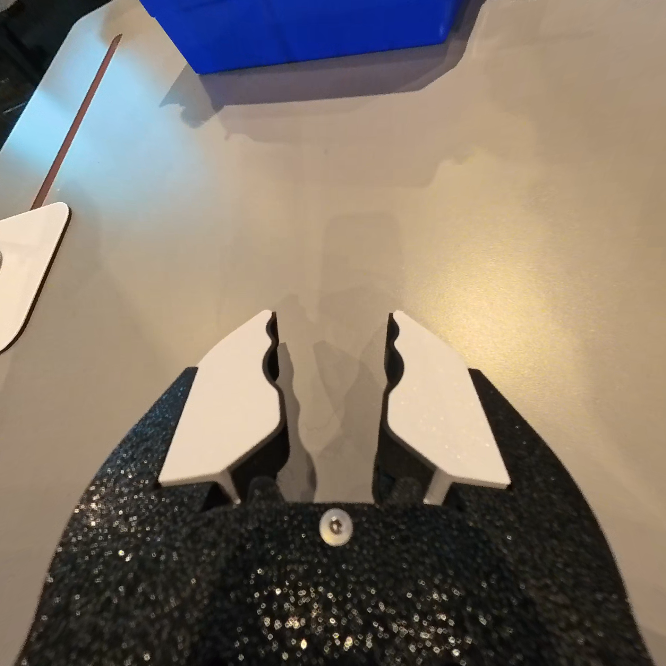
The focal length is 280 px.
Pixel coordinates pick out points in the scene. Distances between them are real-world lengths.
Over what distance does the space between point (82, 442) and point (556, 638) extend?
0.806 ft

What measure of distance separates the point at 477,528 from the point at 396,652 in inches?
0.90

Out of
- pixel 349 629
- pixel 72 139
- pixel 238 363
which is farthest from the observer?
pixel 72 139

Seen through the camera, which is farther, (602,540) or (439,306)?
(439,306)

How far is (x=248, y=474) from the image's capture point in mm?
66

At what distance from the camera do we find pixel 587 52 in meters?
0.169

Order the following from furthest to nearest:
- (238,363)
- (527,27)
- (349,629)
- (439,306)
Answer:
(527,27)
(439,306)
(238,363)
(349,629)

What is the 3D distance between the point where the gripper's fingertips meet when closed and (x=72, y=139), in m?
0.457

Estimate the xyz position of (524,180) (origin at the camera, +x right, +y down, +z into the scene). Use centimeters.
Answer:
(10.5, -8.4, 15.4)

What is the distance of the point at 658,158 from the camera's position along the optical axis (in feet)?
0.448

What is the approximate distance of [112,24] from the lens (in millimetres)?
460

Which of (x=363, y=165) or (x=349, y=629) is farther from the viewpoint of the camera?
(x=363, y=165)

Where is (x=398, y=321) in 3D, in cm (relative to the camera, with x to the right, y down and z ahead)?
(2.7, -0.5, 11.6)

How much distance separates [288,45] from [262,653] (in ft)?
1.194

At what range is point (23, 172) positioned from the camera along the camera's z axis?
364mm

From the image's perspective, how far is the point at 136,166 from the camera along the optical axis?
284 mm

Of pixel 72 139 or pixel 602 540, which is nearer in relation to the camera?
pixel 602 540

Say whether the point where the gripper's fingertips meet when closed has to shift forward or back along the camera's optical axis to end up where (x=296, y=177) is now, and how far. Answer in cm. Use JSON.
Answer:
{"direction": "forward", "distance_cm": 6.5}

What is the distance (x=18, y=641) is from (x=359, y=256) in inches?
11.14

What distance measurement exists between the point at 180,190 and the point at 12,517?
26.3 centimetres

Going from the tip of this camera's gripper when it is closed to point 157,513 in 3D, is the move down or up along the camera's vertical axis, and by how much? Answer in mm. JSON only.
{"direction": "down", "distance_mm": 44}

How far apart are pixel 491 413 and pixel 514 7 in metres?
0.297

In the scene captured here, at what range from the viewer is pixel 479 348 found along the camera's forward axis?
0.132 meters

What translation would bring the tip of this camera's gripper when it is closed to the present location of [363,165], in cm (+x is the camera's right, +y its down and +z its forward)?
(2.1, -10.6, 4.9)

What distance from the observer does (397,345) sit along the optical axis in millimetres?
102

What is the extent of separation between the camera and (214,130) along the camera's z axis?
263 mm

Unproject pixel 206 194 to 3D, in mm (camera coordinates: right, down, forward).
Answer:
(-106, -117, 235)
